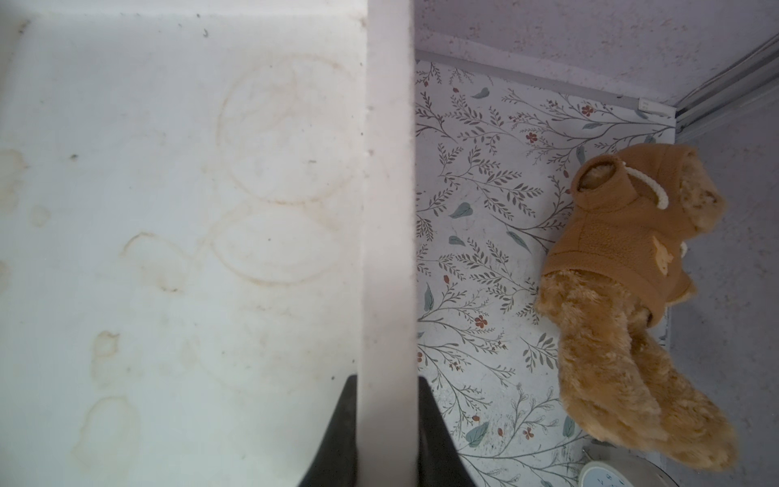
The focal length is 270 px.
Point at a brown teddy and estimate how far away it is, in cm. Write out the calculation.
Pixel: (647, 200)
Edges: (625, 149), (639, 449)
Size in the image = sqrt((639 - 625)^2 + (449 - 149)^2) = 300 px
Actual size: about 27.9 cm
Distance = focal length * actual size / size in the image = 270 * 27.9 / 300 = 25.1 cm
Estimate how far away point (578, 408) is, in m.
0.232
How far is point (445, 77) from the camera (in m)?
0.397
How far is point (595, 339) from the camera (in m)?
0.239
